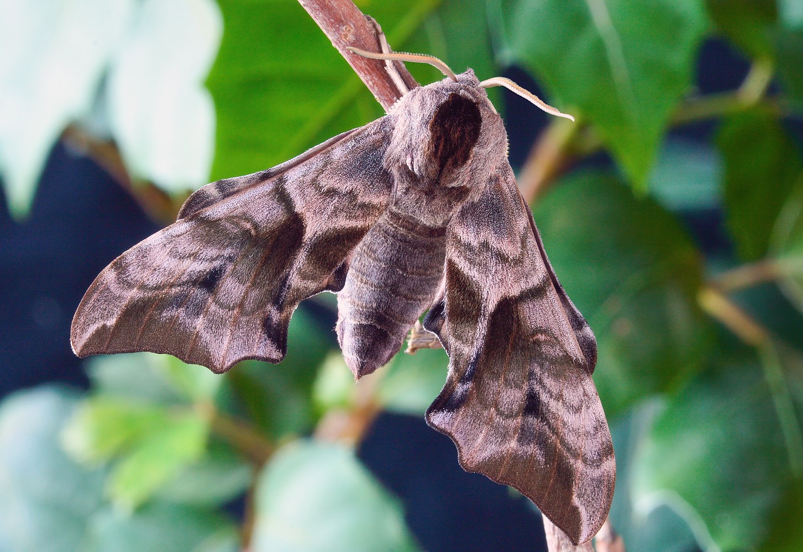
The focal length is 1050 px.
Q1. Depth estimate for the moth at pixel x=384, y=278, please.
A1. 4.1 in.

